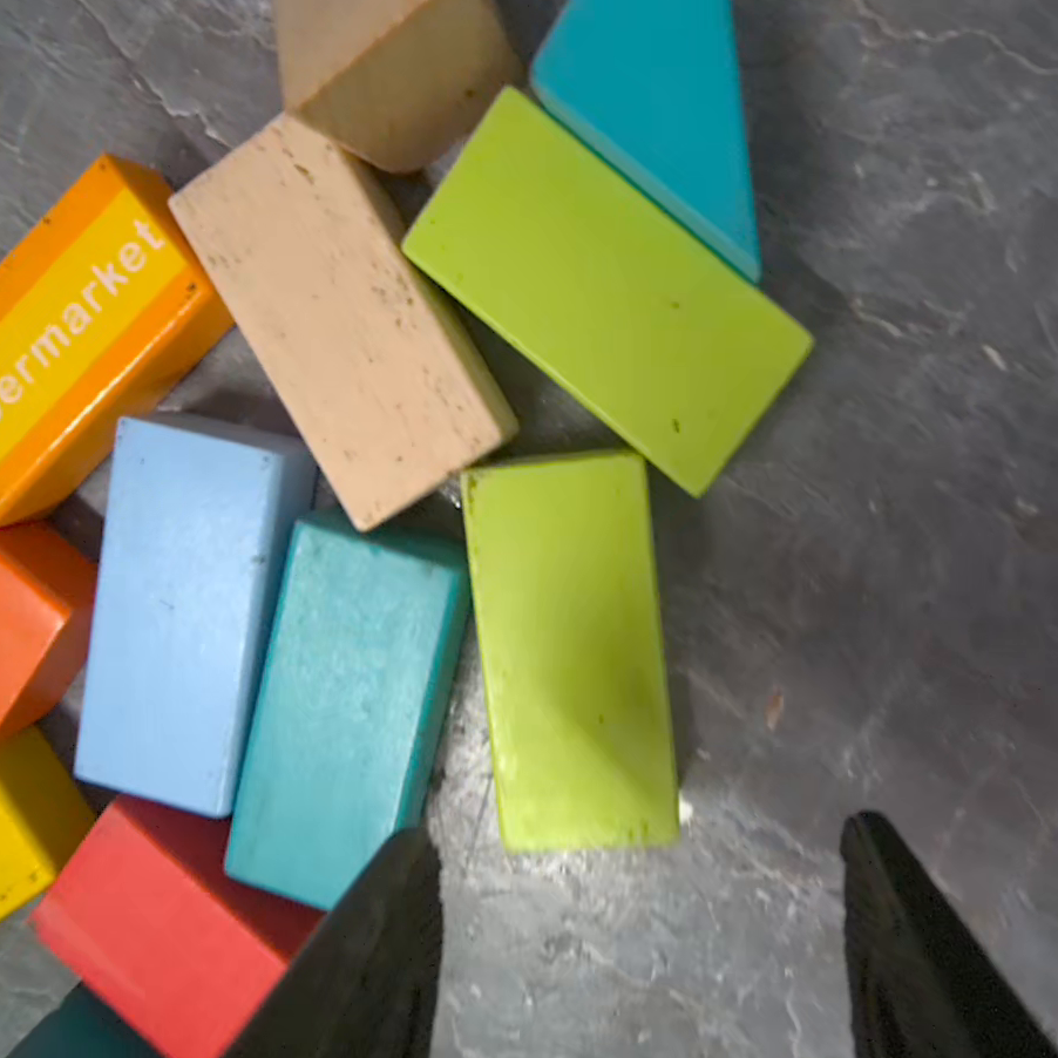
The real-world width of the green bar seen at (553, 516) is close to 2.9 cm.
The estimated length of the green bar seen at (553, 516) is 6.0 cm.
